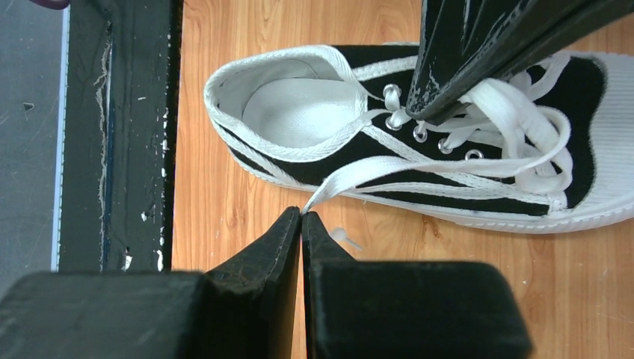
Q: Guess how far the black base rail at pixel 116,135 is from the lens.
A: 11.5 inches
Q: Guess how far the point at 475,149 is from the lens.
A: 6.2 inches
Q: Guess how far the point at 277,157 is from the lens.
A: 6.5 inches
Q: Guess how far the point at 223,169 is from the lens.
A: 10.1 inches
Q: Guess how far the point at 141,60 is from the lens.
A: 11.3 inches
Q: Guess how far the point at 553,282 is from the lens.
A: 7.4 inches
